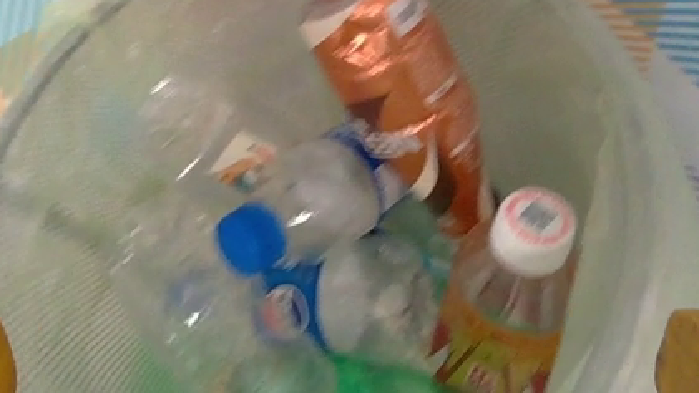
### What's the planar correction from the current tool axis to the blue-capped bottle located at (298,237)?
0.014 m to the left, then 0.124 m down

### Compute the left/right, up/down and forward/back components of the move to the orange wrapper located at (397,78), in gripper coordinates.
0.029 m to the right, then 0.040 m down, then 0.187 m forward

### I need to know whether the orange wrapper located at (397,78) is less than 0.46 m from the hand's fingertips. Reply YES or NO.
YES

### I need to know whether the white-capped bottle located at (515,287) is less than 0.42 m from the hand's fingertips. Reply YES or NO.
YES

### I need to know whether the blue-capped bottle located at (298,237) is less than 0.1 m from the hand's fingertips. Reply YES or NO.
NO

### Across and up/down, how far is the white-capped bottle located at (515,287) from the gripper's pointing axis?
0.075 m to the right, then 0.107 m down

